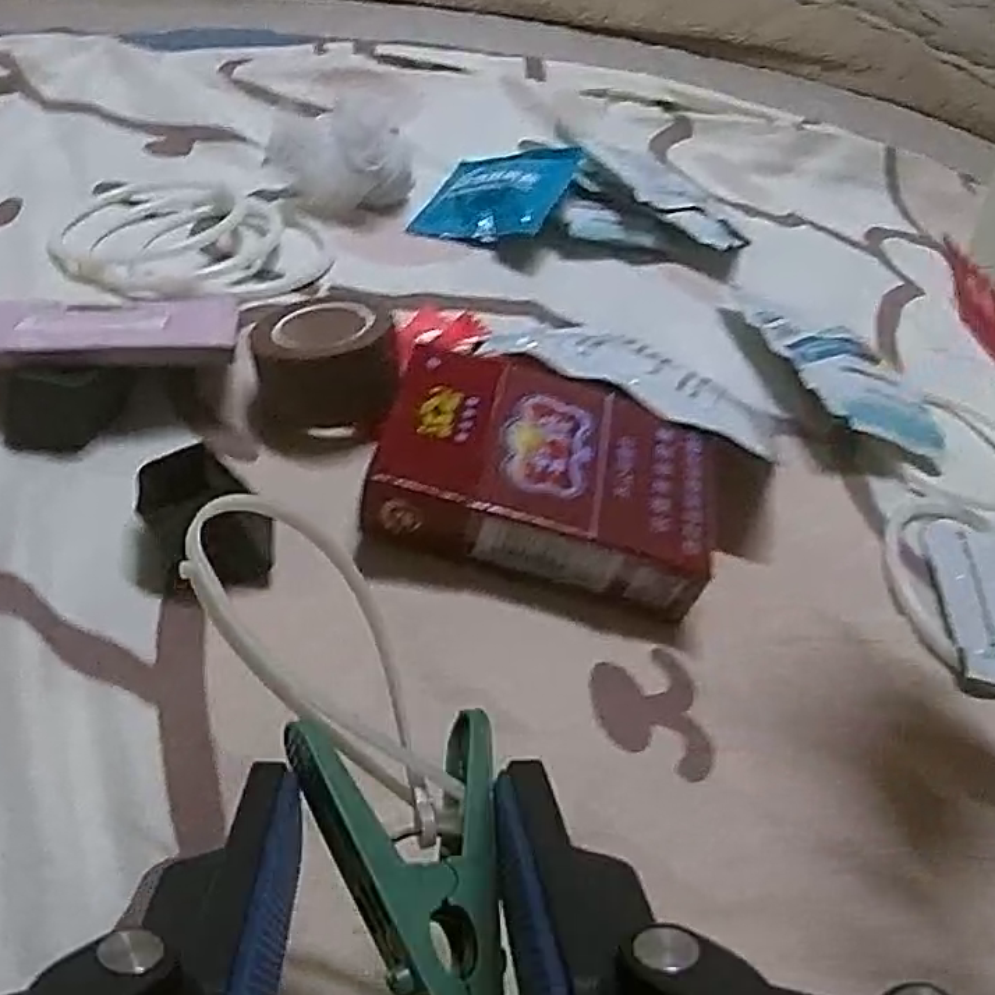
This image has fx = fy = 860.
Query: Jaw opening for the brown tape roll at (324, 357), in centimetres? Number only.
Result: 3.9
Query: Looking at this photo, what's the depth of the purple card at (6, 332), in centimetres? Number only.
Result: 23.6
Query: How far off is the red box at (509, 464) from whoever took this picture, in centimetres? Number only.
Result: 20.9
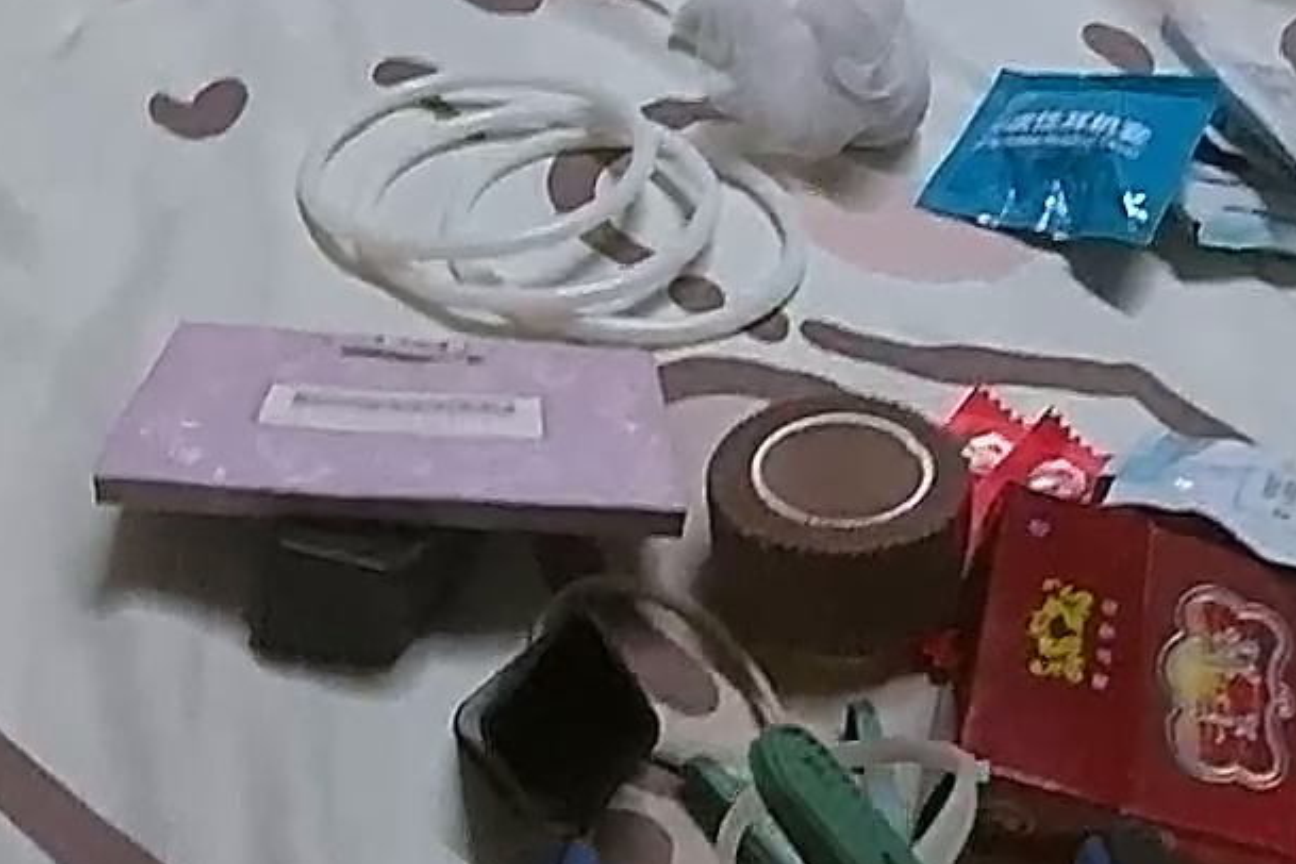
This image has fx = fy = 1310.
Query: Looking at this photo, what's the depth of the purple card at (241, 422), in centimetres? Number only.
Result: 19.8
Query: How far off is the brown tape roll at (833, 499) from whoever took this picture, in centimetres? Number only.
Result: 20.6
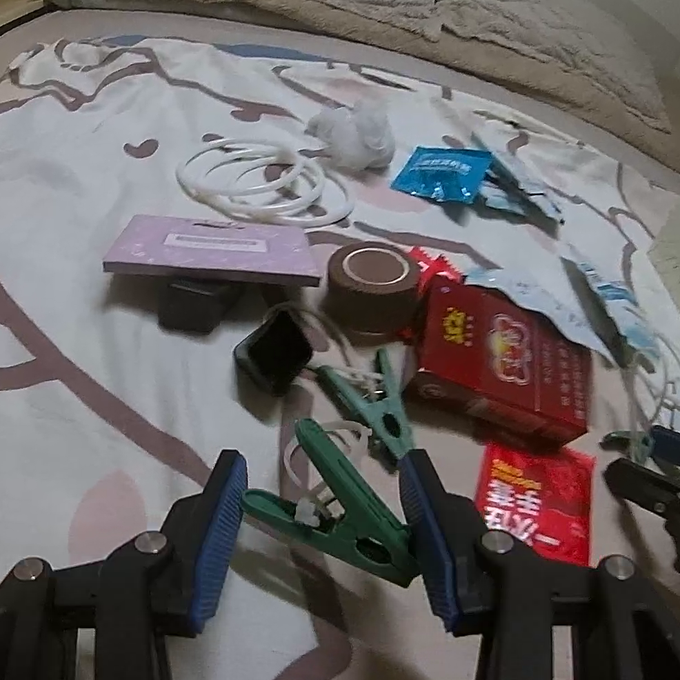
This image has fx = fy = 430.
Query: Looking at this photo, what's the depth of the brown tape roll at (371, 278), in centimetres? Number only.
Result: 18.0
Query: How far off is the green clip at (367, 537) from whoever took this picture, in centimetres? Number only.
Result: 10.0
